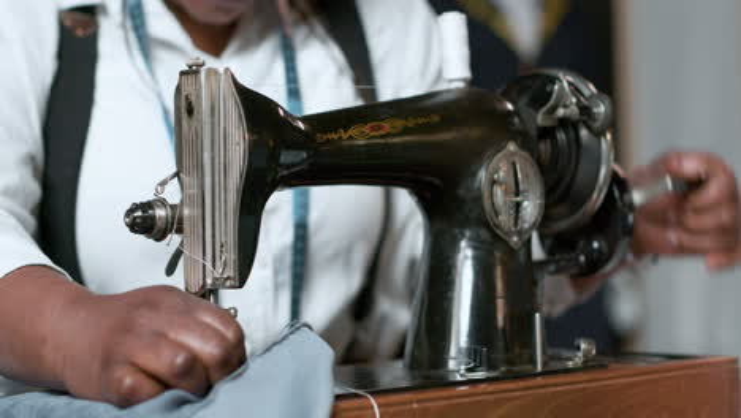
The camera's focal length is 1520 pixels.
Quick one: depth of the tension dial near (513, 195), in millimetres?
Close to 1158 millimetres.
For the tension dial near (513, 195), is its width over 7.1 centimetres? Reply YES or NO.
NO
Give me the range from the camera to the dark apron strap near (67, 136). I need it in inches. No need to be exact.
The dark apron strap near (67, 136) sits about 47 inches away.
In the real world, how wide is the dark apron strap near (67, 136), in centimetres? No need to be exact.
3 centimetres wide.
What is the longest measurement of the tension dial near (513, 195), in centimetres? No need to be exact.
I'd put the tension dial near (513, 195) at 8 centimetres.
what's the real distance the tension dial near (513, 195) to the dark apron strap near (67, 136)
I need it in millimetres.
My estimate is 353 millimetres.
